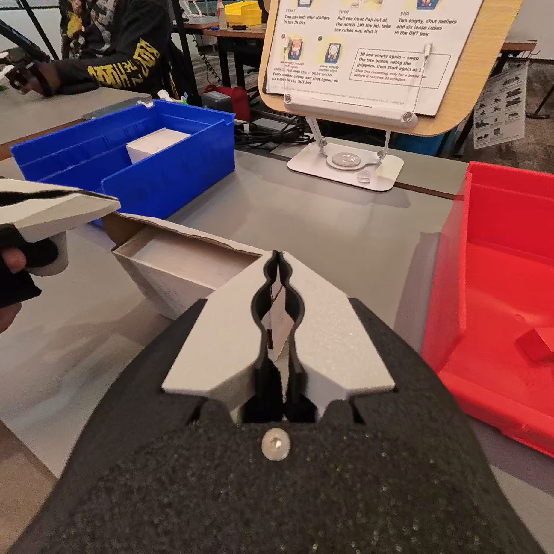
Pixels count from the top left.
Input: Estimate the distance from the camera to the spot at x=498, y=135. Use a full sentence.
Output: By my estimate, the spot at x=498, y=135 is 1711 mm from the camera.
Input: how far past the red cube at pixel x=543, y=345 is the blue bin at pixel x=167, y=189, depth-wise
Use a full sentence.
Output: Along the viewing axis, the blue bin at pixel x=167, y=189 lies beyond the red cube at pixel x=543, y=345 by 158 mm.
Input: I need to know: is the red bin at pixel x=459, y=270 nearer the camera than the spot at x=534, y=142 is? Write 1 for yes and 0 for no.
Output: 1
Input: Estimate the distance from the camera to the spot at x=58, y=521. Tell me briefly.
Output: The depth at the spot at x=58, y=521 is 43 mm.
